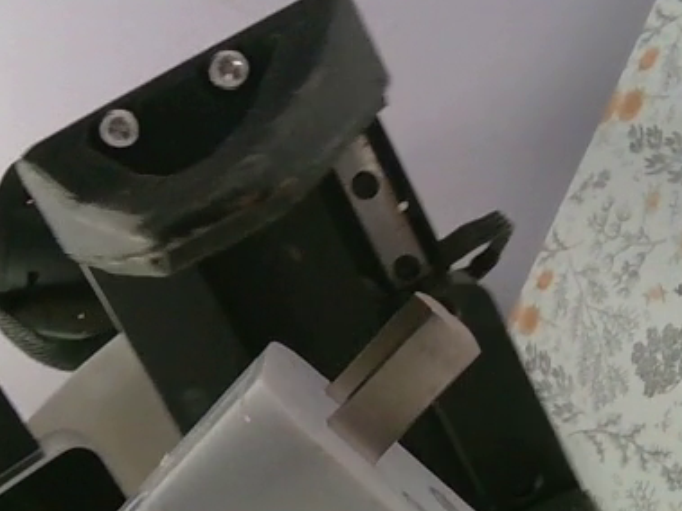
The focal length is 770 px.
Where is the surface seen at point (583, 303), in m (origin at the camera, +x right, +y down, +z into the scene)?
(0.200, 0.041, 0.656)

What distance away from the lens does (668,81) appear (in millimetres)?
639

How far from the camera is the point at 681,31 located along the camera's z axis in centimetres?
64.6

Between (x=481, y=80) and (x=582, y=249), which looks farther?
(x=481, y=80)

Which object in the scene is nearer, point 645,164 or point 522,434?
point 522,434

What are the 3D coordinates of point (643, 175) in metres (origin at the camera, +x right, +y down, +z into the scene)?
(0.238, -0.062, 0.635)

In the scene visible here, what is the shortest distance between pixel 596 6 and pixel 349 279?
0.644 metres

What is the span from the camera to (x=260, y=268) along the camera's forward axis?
0.161 meters

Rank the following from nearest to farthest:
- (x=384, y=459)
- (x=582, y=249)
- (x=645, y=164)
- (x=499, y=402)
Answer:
(x=384, y=459)
(x=499, y=402)
(x=645, y=164)
(x=582, y=249)

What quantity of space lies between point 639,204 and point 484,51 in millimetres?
200

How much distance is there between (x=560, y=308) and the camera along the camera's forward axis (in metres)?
0.681

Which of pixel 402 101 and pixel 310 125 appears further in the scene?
pixel 402 101

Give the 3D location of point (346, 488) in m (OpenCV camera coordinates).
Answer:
(0.000, 0.021, 0.070)

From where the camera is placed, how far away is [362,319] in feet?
0.542

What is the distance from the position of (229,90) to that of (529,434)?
3.62 inches

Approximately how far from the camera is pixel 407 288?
16.3cm

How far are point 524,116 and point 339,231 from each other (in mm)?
615

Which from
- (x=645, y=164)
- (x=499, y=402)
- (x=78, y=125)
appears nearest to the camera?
(x=78, y=125)

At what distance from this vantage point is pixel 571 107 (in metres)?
0.747

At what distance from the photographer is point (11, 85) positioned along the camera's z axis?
639 millimetres

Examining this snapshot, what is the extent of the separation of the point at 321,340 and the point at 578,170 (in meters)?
0.602

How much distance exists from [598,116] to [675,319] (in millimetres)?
271

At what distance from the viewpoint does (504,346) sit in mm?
158
